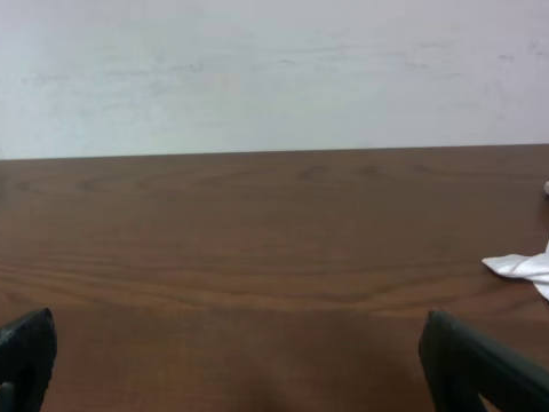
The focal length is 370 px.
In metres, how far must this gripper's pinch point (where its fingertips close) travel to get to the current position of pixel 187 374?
0.20

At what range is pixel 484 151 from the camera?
580 mm

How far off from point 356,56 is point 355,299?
358 mm

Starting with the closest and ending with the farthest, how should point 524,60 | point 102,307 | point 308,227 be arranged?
point 102,307, point 308,227, point 524,60

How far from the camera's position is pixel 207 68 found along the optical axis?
1.787 ft

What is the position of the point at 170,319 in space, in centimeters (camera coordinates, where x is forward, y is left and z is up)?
(31.4, 9.0, -9.9)

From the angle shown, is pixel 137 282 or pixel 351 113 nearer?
pixel 137 282

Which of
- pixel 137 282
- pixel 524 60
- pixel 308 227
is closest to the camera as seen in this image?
pixel 137 282

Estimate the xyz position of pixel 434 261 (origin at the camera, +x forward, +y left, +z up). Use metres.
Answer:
(0.371, -0.151, -0.053)

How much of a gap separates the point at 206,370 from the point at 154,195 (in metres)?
0.29

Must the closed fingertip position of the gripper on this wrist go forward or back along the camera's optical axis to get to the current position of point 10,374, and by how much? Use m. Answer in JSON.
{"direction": "back", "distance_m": 0.022}

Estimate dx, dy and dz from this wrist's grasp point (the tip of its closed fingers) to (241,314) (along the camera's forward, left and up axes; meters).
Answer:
(0.224, 0.019, -0.059)

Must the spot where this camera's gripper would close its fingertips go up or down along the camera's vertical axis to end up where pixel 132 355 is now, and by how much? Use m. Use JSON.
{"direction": "down", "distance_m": 0.083}

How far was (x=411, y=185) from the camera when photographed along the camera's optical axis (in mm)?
497

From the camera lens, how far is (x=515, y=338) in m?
0.30

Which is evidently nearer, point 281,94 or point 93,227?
point 93,227

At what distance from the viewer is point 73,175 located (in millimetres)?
566

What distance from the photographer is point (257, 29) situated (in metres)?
0.52

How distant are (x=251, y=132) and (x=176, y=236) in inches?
9.72

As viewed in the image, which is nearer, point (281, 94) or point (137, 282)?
point (137, 282)

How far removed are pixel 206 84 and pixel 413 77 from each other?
0.30 meters

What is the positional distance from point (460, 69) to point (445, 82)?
0.02m

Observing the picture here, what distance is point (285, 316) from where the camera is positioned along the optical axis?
316 millimetres

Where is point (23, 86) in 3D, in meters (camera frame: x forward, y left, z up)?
(0.563, 0.409, 0.196)

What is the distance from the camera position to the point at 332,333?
0.30 m

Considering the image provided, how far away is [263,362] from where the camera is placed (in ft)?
0.91

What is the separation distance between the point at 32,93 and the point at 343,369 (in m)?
0.61
